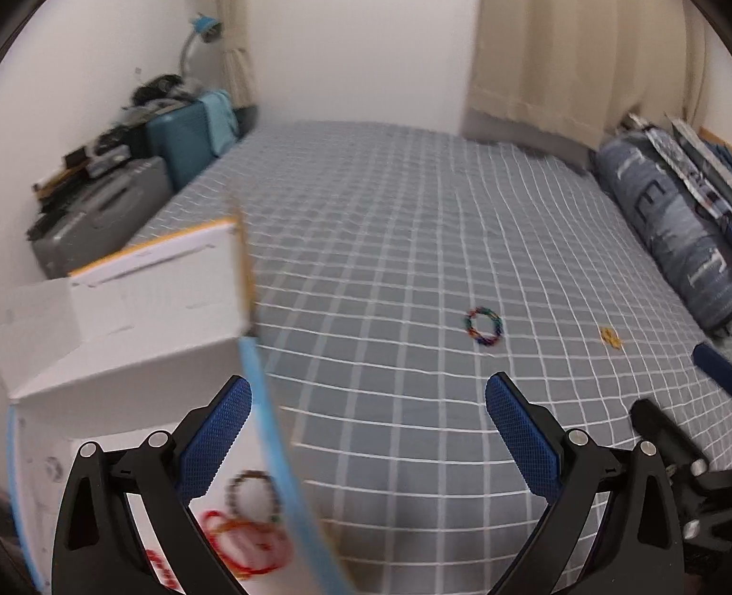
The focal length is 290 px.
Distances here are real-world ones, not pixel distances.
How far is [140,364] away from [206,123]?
93.4 centimetres

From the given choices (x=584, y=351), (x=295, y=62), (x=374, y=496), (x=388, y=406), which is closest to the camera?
(x=374, y=496)

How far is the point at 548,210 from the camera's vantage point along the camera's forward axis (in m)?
0.711

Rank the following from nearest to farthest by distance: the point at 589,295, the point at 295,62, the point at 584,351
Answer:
1. the point at 584,351
2. the point at 589,295
3. the point at 295,62

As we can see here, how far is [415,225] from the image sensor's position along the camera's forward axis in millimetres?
591

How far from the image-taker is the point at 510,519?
0.205 metres

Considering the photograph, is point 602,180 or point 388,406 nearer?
point 388,406

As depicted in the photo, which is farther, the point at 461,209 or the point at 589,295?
the point at 461,209

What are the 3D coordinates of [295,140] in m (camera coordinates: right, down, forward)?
(-0.245, -0.547, 0.894)

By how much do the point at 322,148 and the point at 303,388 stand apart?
0.805m

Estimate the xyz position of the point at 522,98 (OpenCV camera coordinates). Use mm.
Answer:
(553, -705, 744)

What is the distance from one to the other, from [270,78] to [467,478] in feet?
4.356

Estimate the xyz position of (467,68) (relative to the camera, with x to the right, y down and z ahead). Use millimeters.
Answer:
(369, -836, 773)

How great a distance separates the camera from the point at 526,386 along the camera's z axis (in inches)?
12.52

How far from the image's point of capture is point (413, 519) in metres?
0.214

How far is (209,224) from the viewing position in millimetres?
389

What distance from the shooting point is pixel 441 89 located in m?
0.856

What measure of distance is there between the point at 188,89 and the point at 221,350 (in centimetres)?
98.8

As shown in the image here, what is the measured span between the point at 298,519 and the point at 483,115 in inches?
48.22

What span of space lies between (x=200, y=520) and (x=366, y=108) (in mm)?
1226

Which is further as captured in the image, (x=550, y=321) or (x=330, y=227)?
(x=330, y=227)

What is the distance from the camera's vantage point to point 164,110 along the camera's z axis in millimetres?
617

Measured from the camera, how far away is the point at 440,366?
342 millimetres
